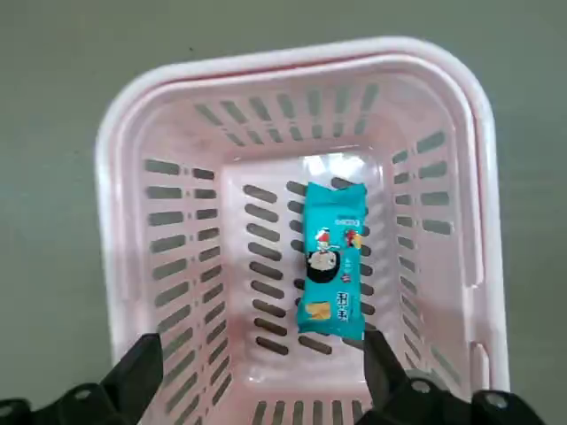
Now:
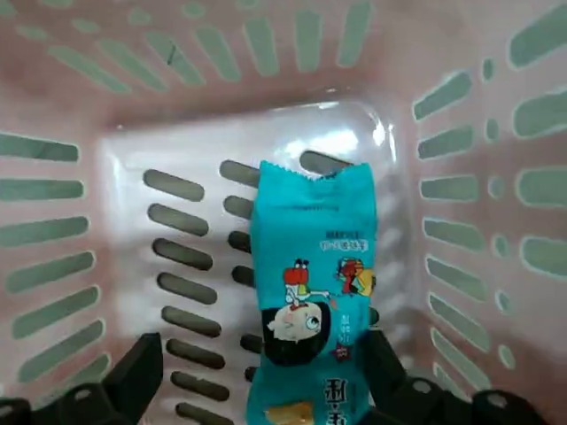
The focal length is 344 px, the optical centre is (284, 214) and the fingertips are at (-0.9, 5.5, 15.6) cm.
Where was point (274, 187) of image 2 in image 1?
[317, 196]
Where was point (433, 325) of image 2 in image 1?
[400, 271]
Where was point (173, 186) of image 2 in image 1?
[260, 194]
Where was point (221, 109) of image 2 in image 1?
[290, 154]
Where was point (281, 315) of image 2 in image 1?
[314, 256]
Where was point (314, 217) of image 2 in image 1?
[333, 209]
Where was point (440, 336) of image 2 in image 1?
[403, 276]
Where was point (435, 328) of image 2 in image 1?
[401, 273]
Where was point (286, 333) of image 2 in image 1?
[317, 265]
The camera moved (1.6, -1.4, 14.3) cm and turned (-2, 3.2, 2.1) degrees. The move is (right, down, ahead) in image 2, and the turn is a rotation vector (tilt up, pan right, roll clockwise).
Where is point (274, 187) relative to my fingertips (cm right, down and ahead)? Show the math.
Same point in image 1: (317, 196)
Lens distortion: small
With the camera's turn undone = (317, 196) rotated by (2, -3.2, -2.1) degrees = (297, 183)
Parallax in x = 297 - 274 = 23 px
Pixels from centre = 297 - 284 = 13 px
Depth = (focal length * move right - pixels from centre * move ahead) / parallax = (344 * 1.6 - 13 * 14.3) / 23 = (550.4 - 185.9) / 23 = 364.5 / 23 = 15.8 cm
Right of the camera = (x - centre x) * depth / focal length = (274 - 284) * 15.8 / 344 = -0.5 cm
Down from the camera = (y - centre y) * depth / focal length = (187 - 214) * 15.8 / 344 = -1.2 cm
Offset = (right, down, depth) - fingertips = (-0.5, -1.2, 15.8) - (-0.9, 5.5, 15.6) = (0.4, -6.7, 0.2) cm
Would the fingertips close on that exact spot? no
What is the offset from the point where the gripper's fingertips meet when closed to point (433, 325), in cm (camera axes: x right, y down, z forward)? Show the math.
Same point in image 1: (400, 271)
Lens distortion: small
With the camera's turn undone = (400, 271) rotated by (2, -3.2, -2.1) degrees = (380, 254)
Parallax in y = 254 - 325 = -71 px
Pixels from centre = 254 - 214 = 40 px
Depth = (focal length * move down - pixels from centre * move ahead) / parallax = (344 * (-1.4) - 40 * 14.3) / (-71) = (-481.6 - 572) / (-71) = -1053.6 / (-71) = 14.8 cm
Right of the camera = (x - centre x) * depth / focal length = (433 - 284) * 14.8 / 344 = 6.4 cm
Down from the camera = (y - centre y) * depth / focal length = (325 - 214) * 14.8 / 344 = 4.8 cm
Offset = (right, down, depth) - fingertips = (6.4, 4.8, 14.8) - (-0.9, 5.5, 15.6) = (7.3, -0.7, -0.8) cm
Would the fingertips close on that exact spot? no
